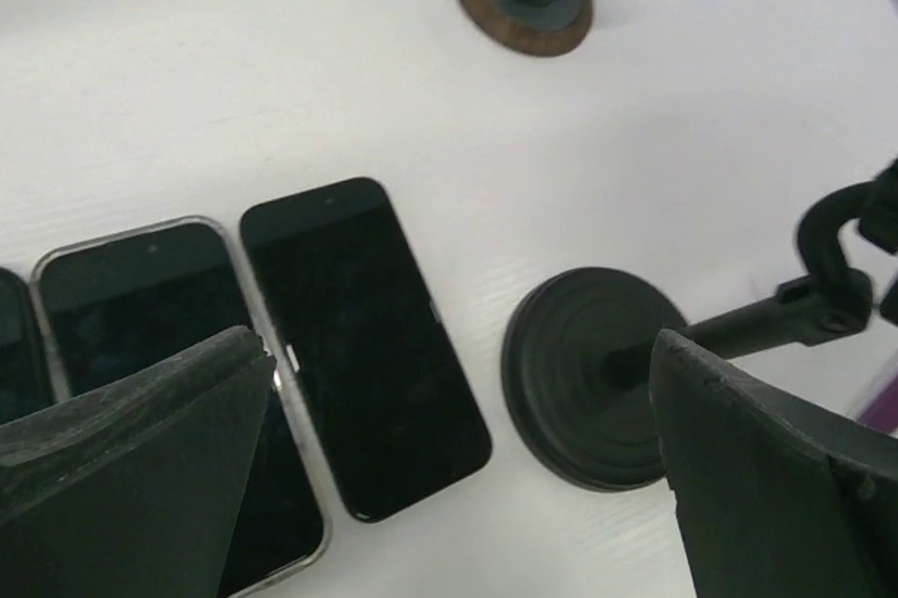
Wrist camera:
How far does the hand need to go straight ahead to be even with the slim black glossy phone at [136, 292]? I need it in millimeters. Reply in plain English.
For the fingertips to be even with the slim black glossy phone at [136, 292], the arm must advance 73 millimeters.

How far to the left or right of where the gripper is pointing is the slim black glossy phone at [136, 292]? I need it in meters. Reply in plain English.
With respect to the gripper tips, the lateral displacement of the slim black glossy phone at [136, 292] is 0.133 meters to the left.

